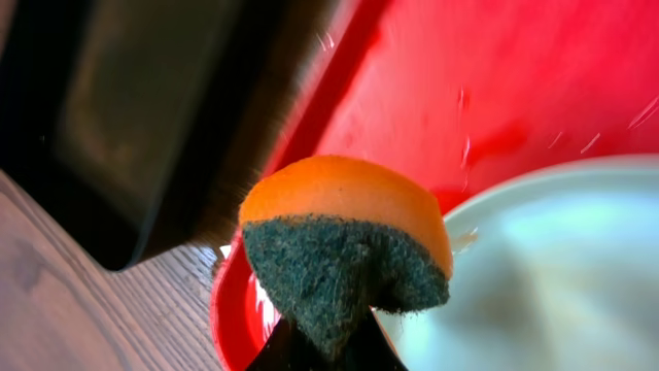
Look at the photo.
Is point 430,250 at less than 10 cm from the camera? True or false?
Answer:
True.
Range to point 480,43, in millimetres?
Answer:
~145 mm.
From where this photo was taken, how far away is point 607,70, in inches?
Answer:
~5.0 in.
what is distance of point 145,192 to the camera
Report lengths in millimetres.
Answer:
~226 mm.
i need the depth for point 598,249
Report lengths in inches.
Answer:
~5.1 in.
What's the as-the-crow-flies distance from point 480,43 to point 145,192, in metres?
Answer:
~0.218 m.
